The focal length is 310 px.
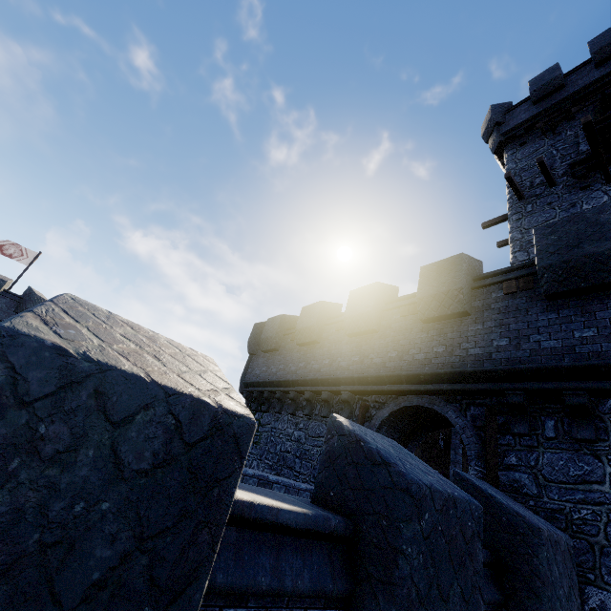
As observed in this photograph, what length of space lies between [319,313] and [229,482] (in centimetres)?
1120

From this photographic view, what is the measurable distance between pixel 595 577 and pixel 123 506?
7.12 m

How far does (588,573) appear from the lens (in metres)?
4.82

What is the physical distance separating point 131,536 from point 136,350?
3.17 feet

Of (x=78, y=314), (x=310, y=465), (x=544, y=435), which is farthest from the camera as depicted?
(x=310, y=465)

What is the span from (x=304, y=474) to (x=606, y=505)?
7.67 meters

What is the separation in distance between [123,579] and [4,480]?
25.7 inches

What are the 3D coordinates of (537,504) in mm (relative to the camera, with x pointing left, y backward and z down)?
(-4292, -5641, 3675)

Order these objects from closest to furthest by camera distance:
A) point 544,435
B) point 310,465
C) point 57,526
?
1. point 57,526
2. point 544,435
3. point 310,465

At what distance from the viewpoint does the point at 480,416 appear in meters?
7.09

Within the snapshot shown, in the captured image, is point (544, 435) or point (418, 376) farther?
point (418, 376)

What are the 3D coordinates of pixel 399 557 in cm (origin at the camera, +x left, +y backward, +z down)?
(-75, -244, 201)

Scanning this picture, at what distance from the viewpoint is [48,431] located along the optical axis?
50.4 inches

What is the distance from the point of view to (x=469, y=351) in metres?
7.56

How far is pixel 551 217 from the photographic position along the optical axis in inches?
517

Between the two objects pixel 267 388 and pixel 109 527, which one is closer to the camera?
pixel 109 527

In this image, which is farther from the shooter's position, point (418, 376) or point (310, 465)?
point (310, 465)

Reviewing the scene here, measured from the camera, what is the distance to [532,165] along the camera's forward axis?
1523cm

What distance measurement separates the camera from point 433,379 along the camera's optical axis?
26.2ft

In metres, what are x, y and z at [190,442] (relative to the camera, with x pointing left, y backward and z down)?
(0.61, -1.61, 0.72)

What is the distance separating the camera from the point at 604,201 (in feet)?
38.7

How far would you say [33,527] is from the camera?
47.0 inches

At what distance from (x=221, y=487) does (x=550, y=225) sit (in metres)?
8.61
